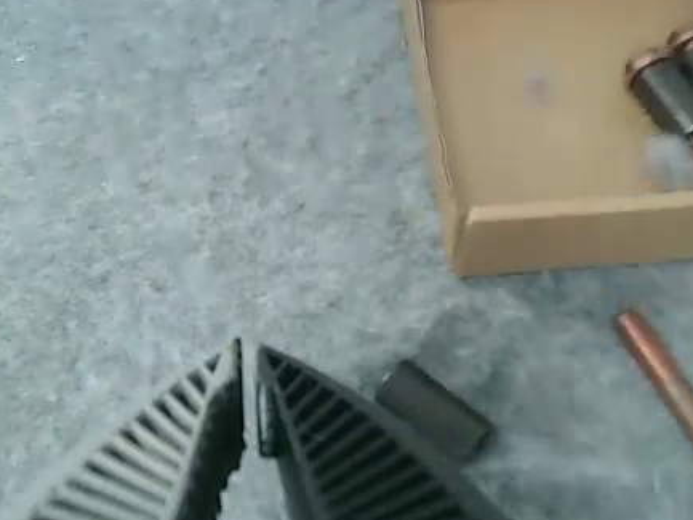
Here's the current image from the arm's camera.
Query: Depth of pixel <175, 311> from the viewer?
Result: Relative to the camera, pixel <175, 311> sits at a depth of 0.255 m.
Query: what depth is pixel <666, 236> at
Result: The distance from the camera to pixel <666, 236> comes out to 0.239 m.
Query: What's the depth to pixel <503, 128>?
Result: From where the picture was taken, pixel <503, 128> is about 0.290 m away.
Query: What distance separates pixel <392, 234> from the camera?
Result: The depth of pixel <392, 234> is 0.265 m.
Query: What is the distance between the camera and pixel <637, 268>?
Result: The z-distance from the camera to pixel <637, 268> is 0.253 m.
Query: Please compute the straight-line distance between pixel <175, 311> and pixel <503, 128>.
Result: The direct distance between pixel <175, 311> and pixel <503, 128> works out to 0.146 m.
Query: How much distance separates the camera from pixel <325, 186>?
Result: Measured from the camera, pixel <325, 186> is 0.276 m away.
